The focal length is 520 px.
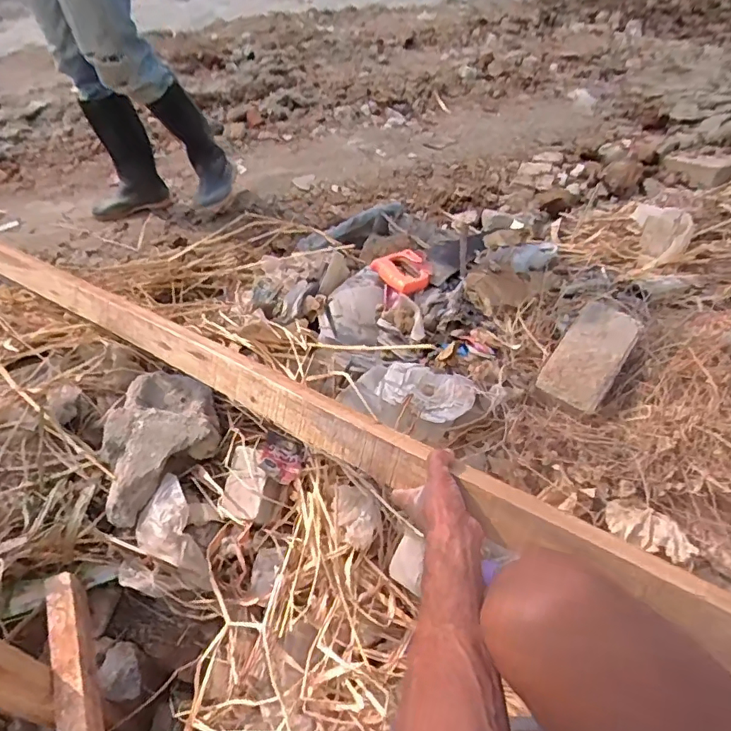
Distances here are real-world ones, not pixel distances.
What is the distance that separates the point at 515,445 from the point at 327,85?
2101 millimetres

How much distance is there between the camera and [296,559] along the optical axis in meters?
0.78

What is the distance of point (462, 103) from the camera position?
2504 mm

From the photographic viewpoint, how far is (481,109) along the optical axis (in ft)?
8.11

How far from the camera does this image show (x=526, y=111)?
258.0 centimetres

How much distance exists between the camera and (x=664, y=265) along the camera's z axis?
117.6 cm

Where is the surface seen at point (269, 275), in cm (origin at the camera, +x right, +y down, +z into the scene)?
(-22.8, -20.9, 123.9)

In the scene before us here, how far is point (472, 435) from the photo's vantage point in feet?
2.94

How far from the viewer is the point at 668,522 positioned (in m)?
0.79

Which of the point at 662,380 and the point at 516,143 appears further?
the point at 516,143

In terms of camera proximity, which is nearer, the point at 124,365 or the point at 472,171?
the point at 124,365

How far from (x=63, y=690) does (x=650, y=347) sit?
3.591 ft

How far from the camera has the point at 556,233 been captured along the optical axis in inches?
58.61

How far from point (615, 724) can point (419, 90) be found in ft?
8.53

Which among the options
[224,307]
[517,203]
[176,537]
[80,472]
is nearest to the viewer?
[176,537]

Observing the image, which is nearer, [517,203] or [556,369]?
[556,369]

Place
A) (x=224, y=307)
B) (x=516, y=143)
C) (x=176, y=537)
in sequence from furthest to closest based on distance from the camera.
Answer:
(x=516, y=143), (x=224, y=307), (x=176, y=537)

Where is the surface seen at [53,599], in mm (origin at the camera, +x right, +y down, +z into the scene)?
(-464, 348, 743)

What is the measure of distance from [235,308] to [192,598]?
0.60m

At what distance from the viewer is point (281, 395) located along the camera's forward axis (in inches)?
28.80

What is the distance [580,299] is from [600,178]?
1.22 metres

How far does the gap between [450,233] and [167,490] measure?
0.95m

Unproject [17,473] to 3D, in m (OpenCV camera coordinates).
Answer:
(-0.568, 0.177, 0.826)
